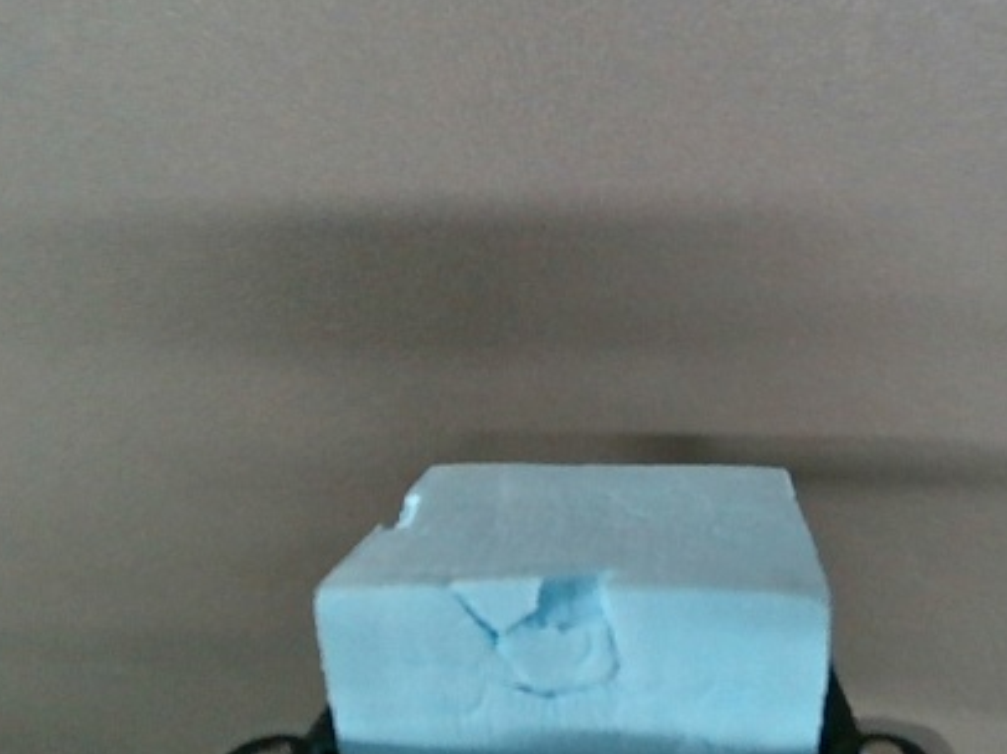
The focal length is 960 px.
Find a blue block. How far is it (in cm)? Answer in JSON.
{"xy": [579, 653], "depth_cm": 10.9}
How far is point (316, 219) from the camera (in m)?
0.205
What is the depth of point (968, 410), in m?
0.202
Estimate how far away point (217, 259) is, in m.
0.210
